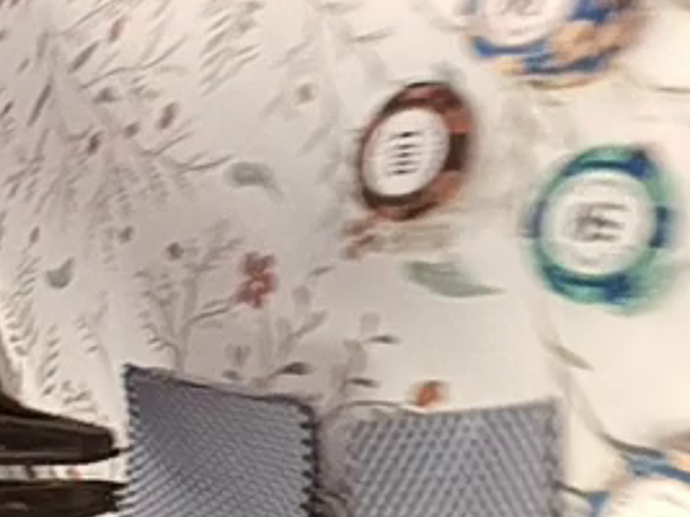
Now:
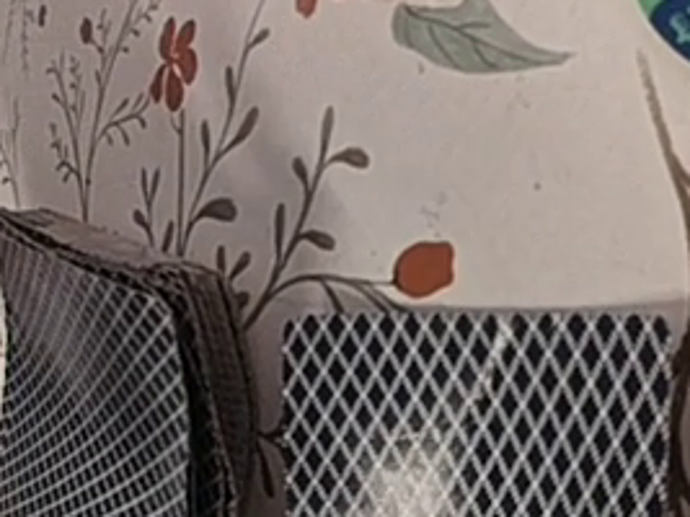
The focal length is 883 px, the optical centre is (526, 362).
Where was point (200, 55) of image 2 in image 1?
[279, 277]
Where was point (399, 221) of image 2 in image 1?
[414, 370]
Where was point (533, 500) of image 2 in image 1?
[491, 498]
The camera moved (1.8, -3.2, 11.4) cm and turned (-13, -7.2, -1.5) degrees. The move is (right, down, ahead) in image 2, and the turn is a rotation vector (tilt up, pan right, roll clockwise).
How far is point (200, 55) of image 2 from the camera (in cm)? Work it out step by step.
Same point in image 1: (279, 277)
Lens distortion: too large to triangulate
Depth by eye ≈ 15.0 cm
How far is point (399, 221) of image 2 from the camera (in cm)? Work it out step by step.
Same point in image 1: (414, 370)
Lens distortion: small
Corrected for the turn = (414, 370) rotated by (13, 7.2, 1.5) degrees = (527, 166)
Shift in x = 527 − 399 = 128 px
Pixels from centre = 527 − 526 = 1 px
Depth = (focal length × move right − pixels from centre × move ahead) / shift = (883 × 1.8 − 1 × 11.4) / 128 = (1589.4 − 11.4) / 128 = 1578 / 128 = 12.3 cm
